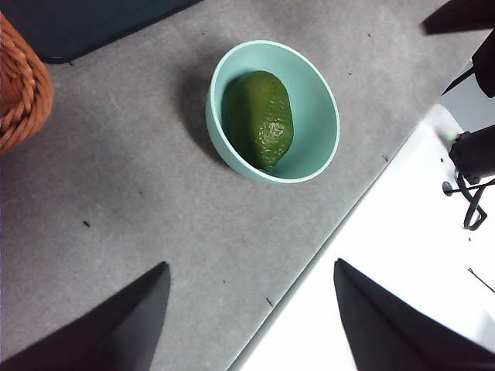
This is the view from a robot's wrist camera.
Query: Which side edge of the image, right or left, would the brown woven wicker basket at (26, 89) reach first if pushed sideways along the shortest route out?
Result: Left.
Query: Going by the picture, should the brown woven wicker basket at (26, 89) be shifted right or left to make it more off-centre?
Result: Left.
